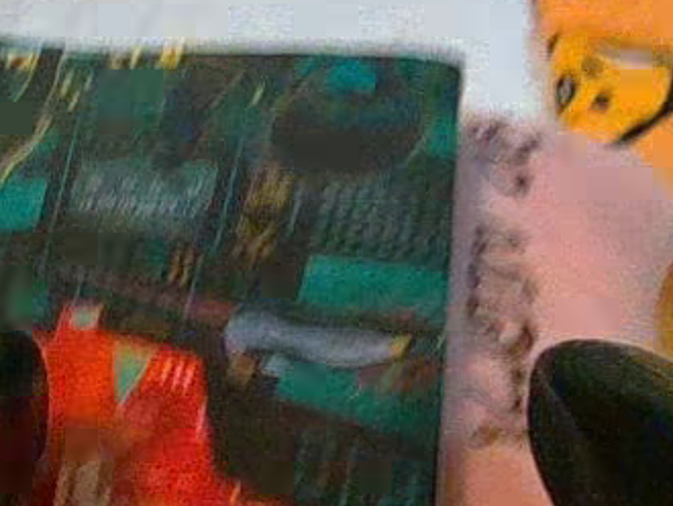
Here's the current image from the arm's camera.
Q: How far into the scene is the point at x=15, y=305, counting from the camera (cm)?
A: 12.6cm
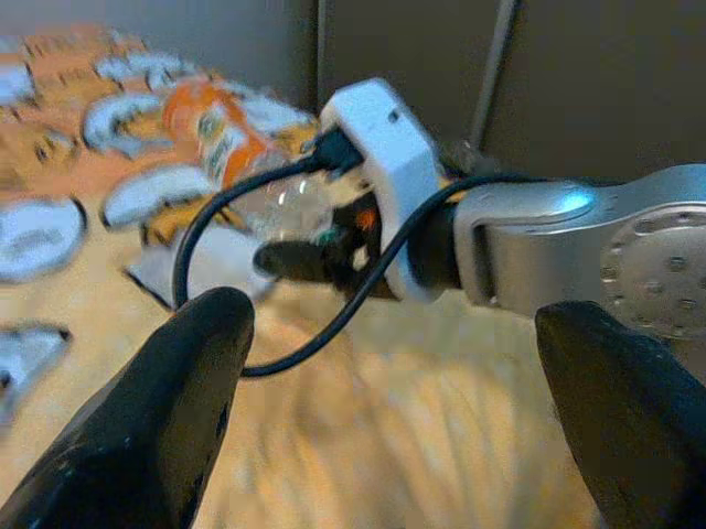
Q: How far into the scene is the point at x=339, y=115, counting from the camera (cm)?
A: 19.7cm
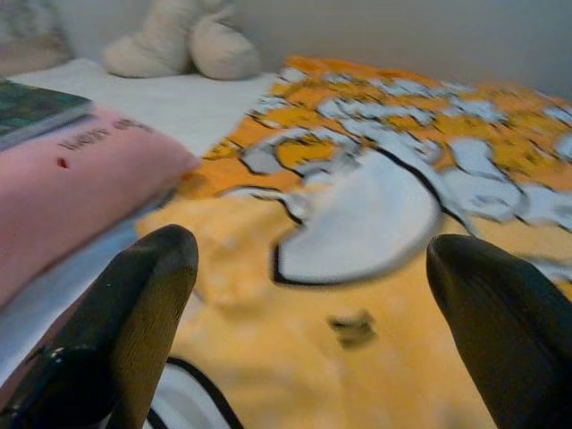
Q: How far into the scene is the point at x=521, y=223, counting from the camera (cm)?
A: 38.0cm
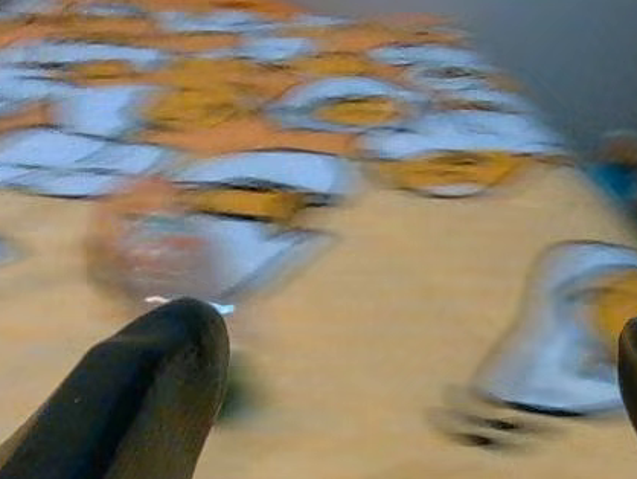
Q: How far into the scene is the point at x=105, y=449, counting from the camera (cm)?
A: 6.3cm
